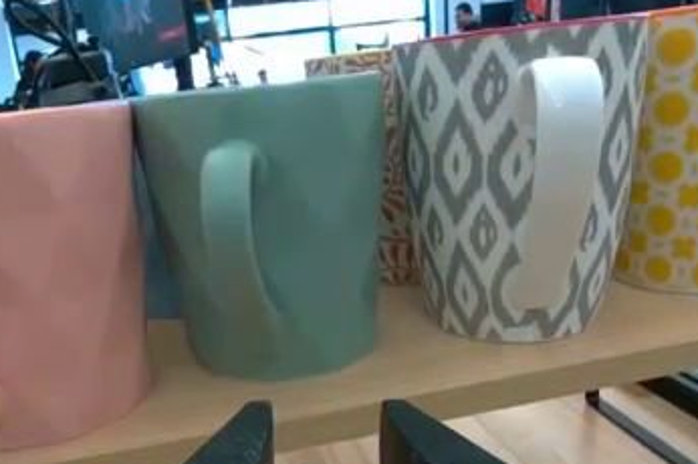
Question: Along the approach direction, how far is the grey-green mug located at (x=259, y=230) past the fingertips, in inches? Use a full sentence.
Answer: Along the tool axis, the grey-green mug located at (x=259, y=230) sits beyond the tool tip by 4.1 inches.

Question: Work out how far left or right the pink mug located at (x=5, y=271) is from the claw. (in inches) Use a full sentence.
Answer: Compared with the fingertips, the pink mug located at (x=5, y=271) sits off to the side by 3.4 inches to the left.

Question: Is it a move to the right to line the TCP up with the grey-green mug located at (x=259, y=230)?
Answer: Nope

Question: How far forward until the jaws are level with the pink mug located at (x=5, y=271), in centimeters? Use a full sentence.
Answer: The remaining forward travel before the fingers are even with the pink mug located at (x=5, y=271) is 7.8 centimeters.

